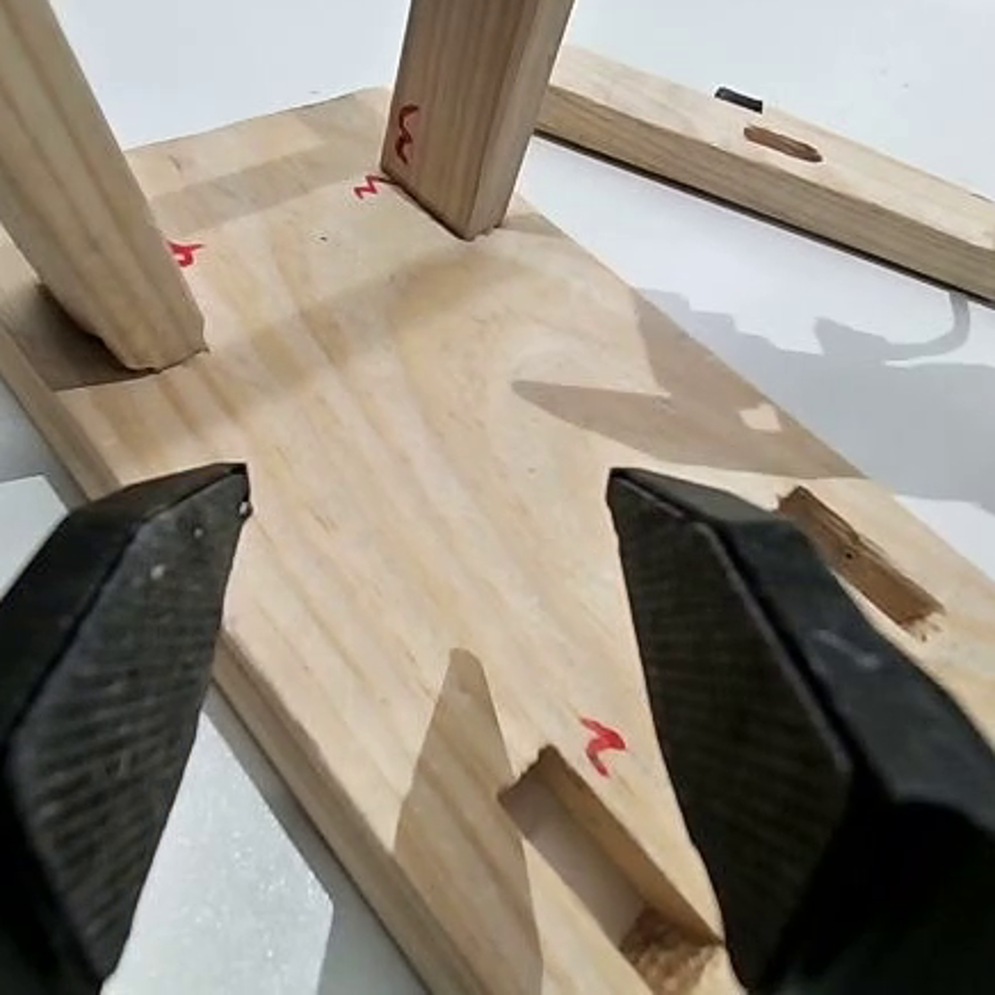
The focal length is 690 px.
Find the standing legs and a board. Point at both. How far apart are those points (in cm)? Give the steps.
Standing legs: pixel (491, 35), depth ≈ 15.6 cm
Board: pixel (391, 425), depth ≈ 14.5 cm
Difference across the image ≈ 9.1 cm
Depth difference = 15.6 - 14.5 = 1.1 cm
Total distance = sqrt(difference across the image^2 + depth difference^2) = sqrt(9.1^2 + 1.1^2) = 9.2 cm
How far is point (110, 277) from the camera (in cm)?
12.2
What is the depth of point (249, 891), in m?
0.113
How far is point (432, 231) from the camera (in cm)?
18.4
